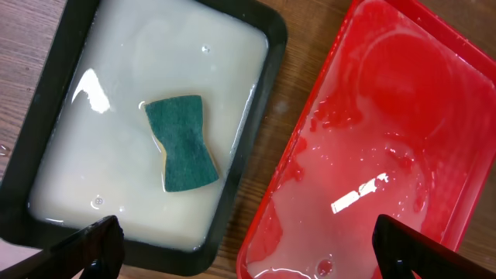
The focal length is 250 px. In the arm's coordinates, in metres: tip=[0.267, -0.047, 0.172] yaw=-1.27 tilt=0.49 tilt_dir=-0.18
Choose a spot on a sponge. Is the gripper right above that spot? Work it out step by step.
Sponge: at (174, 113)
Where the gripper would land: (207, 167)
Error right in the picture ≈ -0.033 m
Error up in the picture ≈ 0.056 m
Picture right, in the arm's axes = (cos(yaw), sin(yaw)) = (cos(-1.27), sin(-1.27)) = (0.296, -0.955)
Picture up, in the arm's axes = (-sin(yaw), cos(yaw)) = (0.955, 0.296)
Move = error right × picture right + error up × picture up = -0.033 × (0.296, -0.955) + 0.056 × (0.955, 0.296) = (0.044, 0.048) m
Goal = tip + move = (0.267, -0.047) + (0.044, 0.048) = (0.311, 0.001) m
Length of the move = √(0.044² + 0.048²) = 0.065 m
Lined up (within 0.02 m)? 0.065 ≥ 0.02, so no
